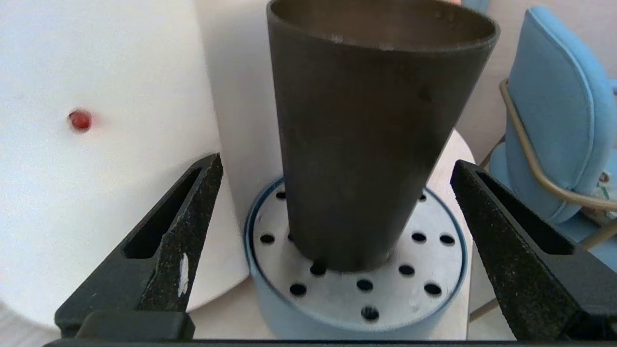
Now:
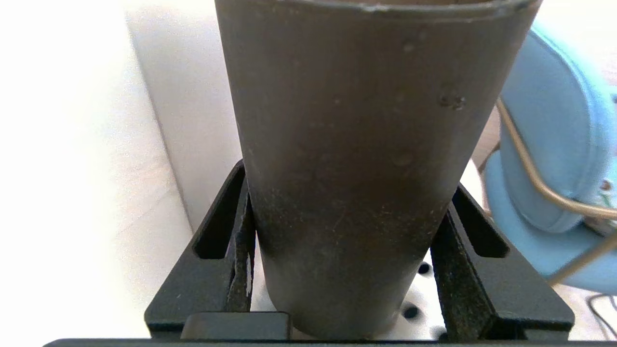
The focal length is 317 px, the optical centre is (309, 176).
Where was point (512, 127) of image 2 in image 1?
[517, 120]
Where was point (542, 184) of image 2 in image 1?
[543, 176]
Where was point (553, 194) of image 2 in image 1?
[553, 185]
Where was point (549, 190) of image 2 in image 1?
[549, 181]
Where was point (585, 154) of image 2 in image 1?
[585, 147]
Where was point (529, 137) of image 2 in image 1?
[533, 129]
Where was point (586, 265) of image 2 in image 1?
hidden
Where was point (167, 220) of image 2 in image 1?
hidden
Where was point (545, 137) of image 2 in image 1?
[548, 130]
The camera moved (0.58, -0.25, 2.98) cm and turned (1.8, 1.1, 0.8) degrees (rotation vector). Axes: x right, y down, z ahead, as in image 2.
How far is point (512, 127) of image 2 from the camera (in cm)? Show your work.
Match in image 1: (517, 120)
Lens distortion: small
Corrected for the turn = (517, 120) rotated by (-1.8, -1.1, -0.8) degrees = (507, 128)
Disparity in x = 507 - 512 = -5 px, too small to triangulate
Estimated depth ≈ 78.5 cm
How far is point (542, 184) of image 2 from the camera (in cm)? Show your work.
Match in image 1: (543, 176)
Lens distortion: small
Corrected for the turn = (543, 176) rotated by (-1.8, -1.1, -0.8) degrees = (534, 183)
Disparity in x = 534 - 542 = -8 px, too small to triangulate
Estimated depth ≈ 60.9 cm
